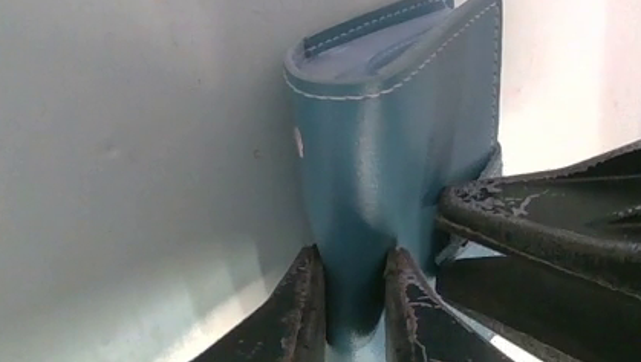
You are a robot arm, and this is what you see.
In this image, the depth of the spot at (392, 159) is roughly 0.127 metres.
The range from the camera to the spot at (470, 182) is 0.155 metres.
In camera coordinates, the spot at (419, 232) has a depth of 0.146 metres.
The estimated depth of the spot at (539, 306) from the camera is 0.137 metres.
